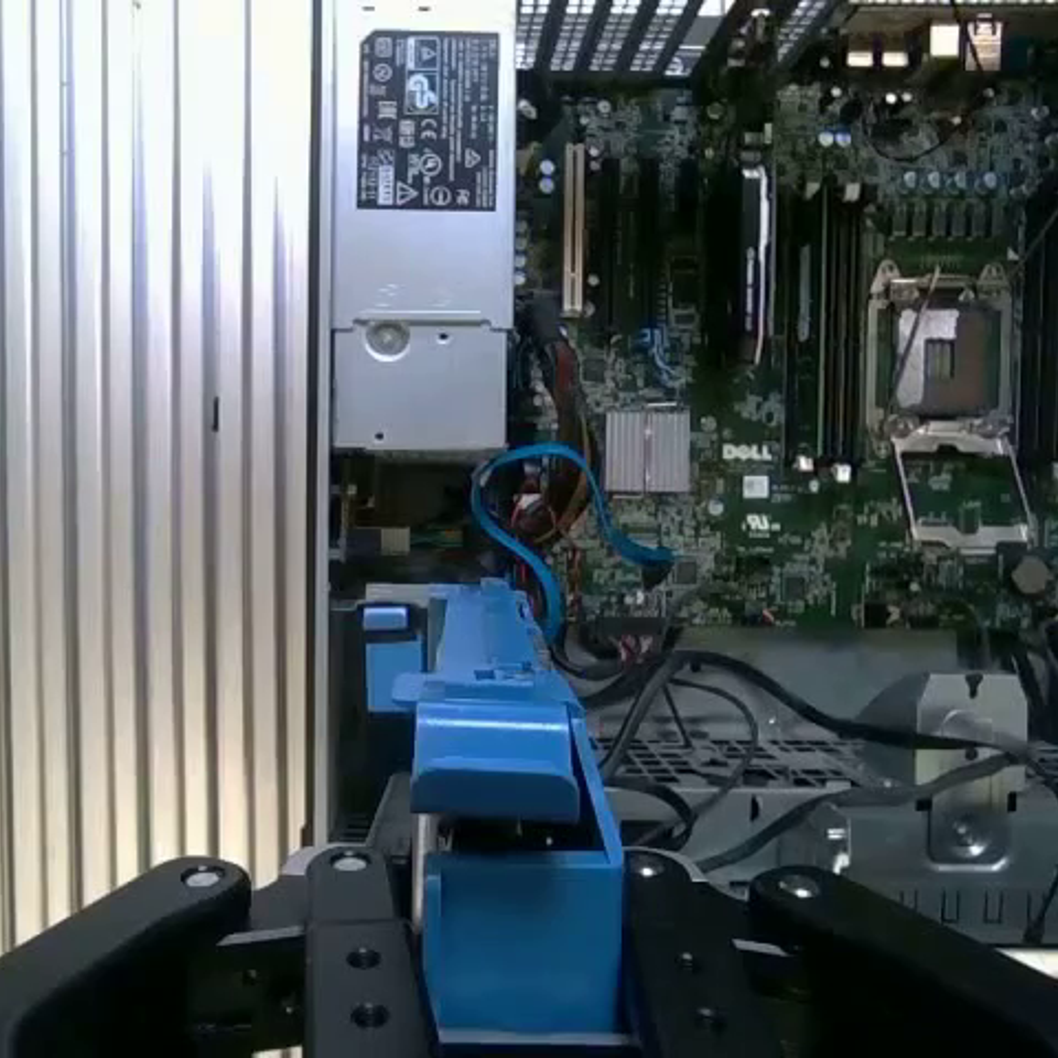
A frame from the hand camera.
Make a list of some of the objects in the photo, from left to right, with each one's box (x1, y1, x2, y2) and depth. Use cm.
1. silver power supply: [331, 0, 516, 452]; 31.2 cm
2. blue cable: [469, 443, 674, 641]; 43.3 cm

